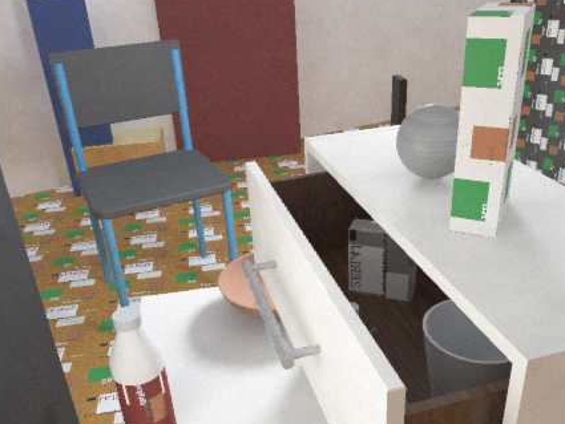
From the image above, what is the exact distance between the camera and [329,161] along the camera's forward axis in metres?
0.629

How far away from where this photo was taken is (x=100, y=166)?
2.019 m

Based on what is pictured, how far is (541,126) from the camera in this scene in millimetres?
865

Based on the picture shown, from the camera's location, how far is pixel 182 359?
32.45 inches

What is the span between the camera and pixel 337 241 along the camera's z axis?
74.8cm

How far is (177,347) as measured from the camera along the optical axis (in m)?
0.850

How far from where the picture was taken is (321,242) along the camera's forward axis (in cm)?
74.2
